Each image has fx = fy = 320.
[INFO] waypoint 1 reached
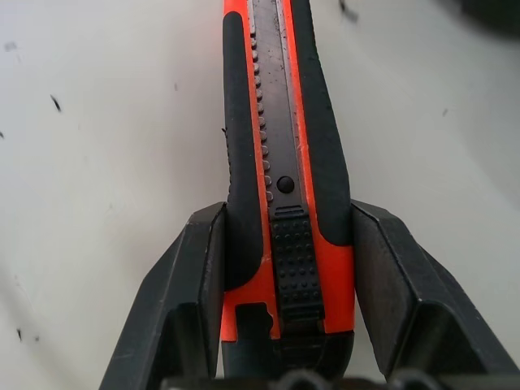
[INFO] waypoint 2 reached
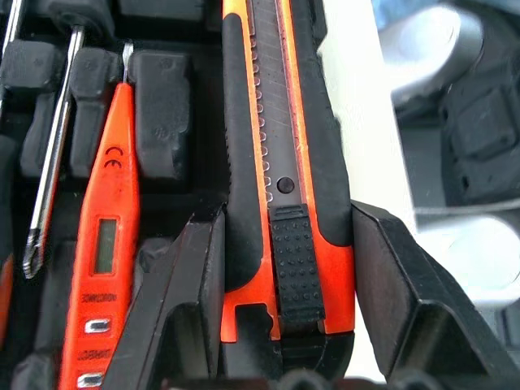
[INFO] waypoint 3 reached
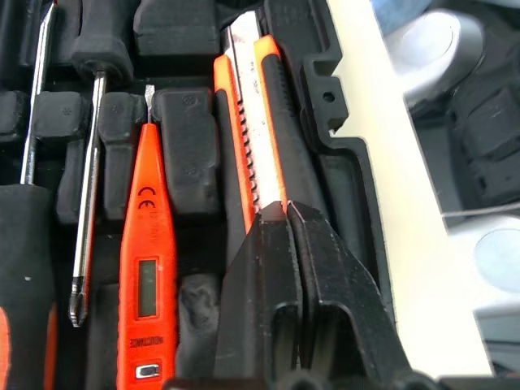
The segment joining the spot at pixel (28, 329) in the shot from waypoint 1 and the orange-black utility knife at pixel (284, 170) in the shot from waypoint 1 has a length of 9 centimeters.
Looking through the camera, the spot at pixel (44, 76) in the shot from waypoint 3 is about 13 centimeters away.
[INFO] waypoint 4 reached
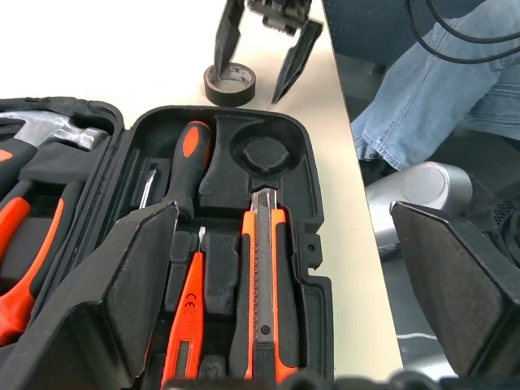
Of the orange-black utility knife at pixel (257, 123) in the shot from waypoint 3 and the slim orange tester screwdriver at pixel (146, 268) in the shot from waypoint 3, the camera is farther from the orange-black utility knife.
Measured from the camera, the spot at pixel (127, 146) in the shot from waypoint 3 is 12 centimeters away.
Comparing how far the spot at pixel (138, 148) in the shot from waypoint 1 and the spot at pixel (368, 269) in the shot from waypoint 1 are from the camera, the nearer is the spot at pixel (368, 269) in the shot from waypoint 1.
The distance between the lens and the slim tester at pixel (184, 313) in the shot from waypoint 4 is 18 centimeters.
